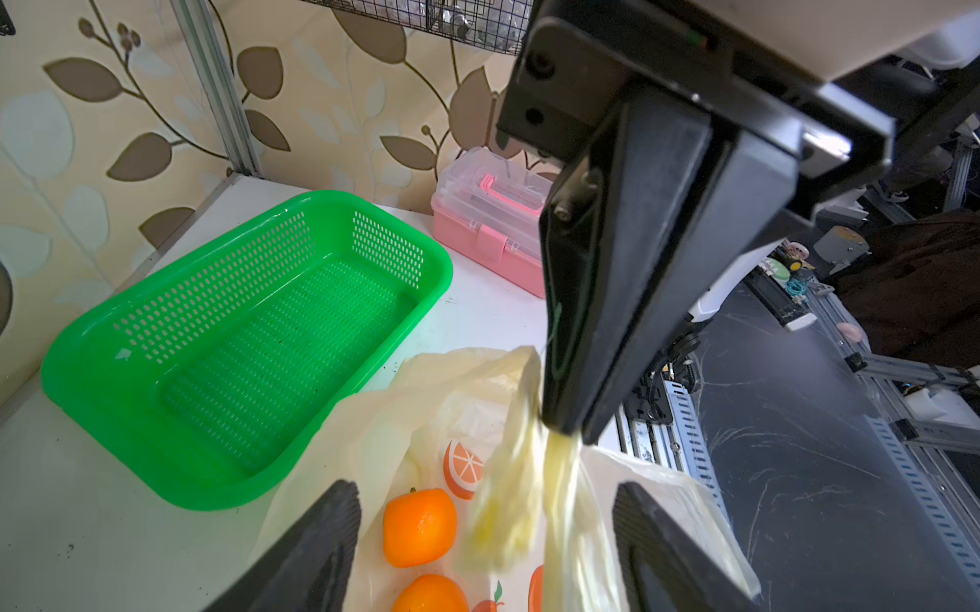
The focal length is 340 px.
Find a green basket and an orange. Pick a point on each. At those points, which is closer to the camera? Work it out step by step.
Green basket: at (202, 373), depth ≈ 42.1 cm
Orange: at (420, 515), depth ≈ 33.1 cm
Compare the depths: 33.1 < 42.1
Closer: orange
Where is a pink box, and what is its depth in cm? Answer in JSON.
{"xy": [488, 198], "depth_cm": 55.8}
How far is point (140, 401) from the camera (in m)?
0.38
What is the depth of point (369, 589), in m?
0.33
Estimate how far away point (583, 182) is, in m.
0.12
